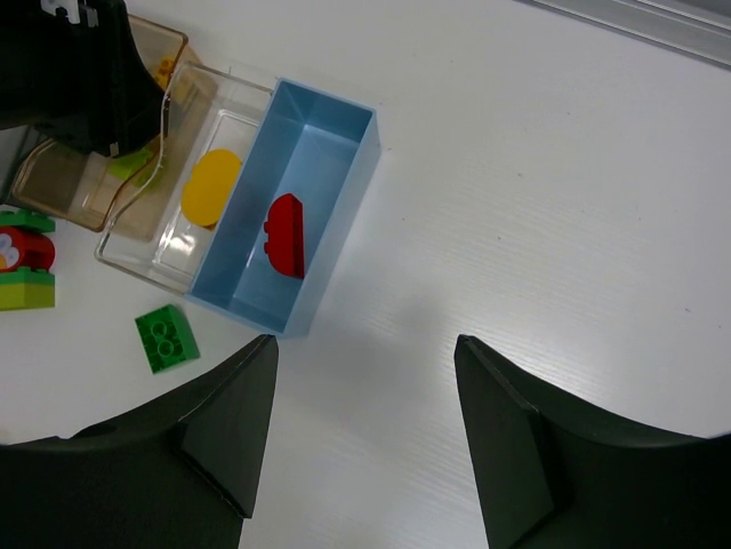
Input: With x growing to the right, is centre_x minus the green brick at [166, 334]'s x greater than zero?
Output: Yes
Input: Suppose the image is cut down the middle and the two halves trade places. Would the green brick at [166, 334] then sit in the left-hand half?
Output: No
